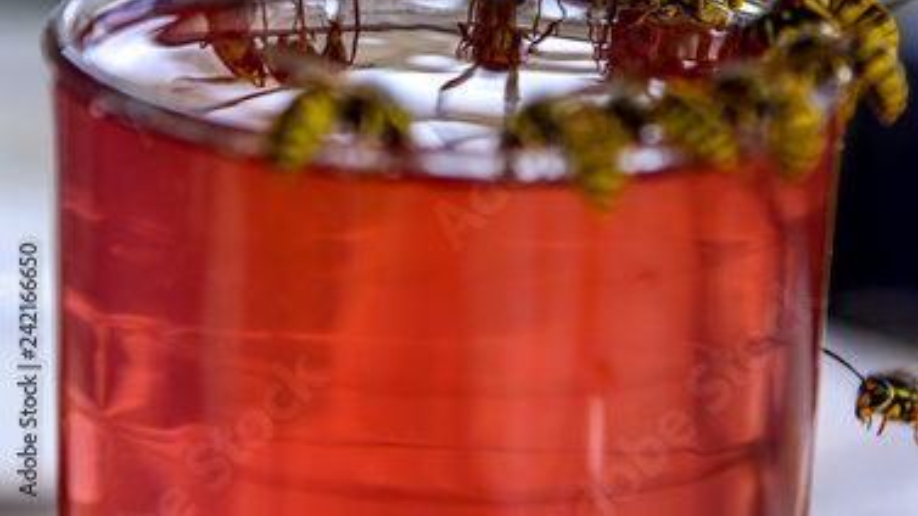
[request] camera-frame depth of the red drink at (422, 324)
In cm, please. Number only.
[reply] 21
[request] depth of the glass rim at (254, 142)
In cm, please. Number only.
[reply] 21
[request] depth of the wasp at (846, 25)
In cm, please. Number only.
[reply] 25
